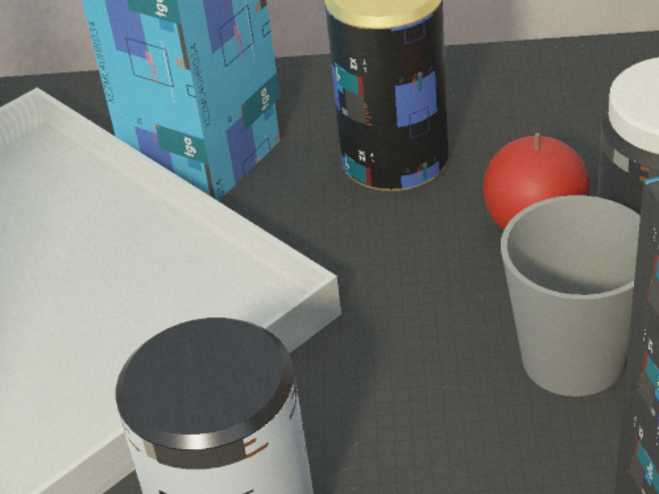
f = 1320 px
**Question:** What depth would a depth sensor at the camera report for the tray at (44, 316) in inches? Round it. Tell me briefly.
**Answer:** The scene depth at the tray at (44, 316) is 29 inches.

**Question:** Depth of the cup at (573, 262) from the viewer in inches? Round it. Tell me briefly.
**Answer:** The scene depth at the cup at (573, 262) is 27 inches.

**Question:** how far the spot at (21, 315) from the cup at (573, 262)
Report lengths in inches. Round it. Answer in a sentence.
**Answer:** The distance of the spot at (21, 315) from the cup at (573, 262) is about 12 inches.

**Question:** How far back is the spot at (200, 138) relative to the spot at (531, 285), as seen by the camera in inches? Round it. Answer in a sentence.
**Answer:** With the spot at (531, 285) set to zero depth, the spot at (200, 138) sits at 6 inches.

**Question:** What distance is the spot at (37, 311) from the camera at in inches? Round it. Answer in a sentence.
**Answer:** From the viewpoint of this photo, the spot at (37, 311) is 29 inches away.

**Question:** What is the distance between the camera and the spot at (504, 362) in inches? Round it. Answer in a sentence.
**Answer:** The spot at (504, 362) appears at a camera distance of 27 inches.

